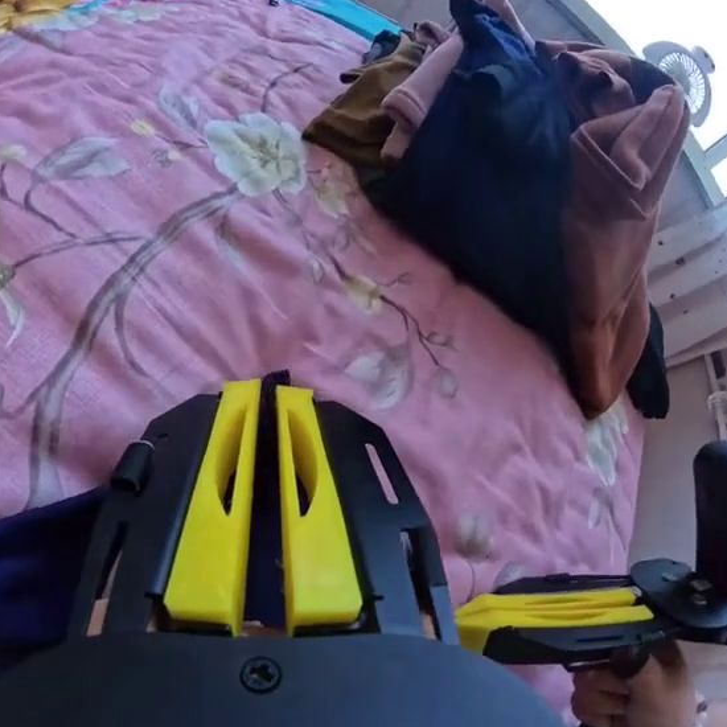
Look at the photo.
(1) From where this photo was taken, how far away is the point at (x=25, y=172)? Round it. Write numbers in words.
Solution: thirteen centimetres
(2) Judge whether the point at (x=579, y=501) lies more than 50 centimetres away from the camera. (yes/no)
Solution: no
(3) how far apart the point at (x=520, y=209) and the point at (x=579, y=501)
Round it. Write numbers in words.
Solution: twenty-six centimetres
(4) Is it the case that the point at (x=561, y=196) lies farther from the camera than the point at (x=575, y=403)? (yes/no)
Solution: no
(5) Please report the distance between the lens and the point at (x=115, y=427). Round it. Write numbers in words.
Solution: twelve centimetres
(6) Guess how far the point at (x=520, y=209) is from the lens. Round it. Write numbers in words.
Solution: twenty-eight centimetres
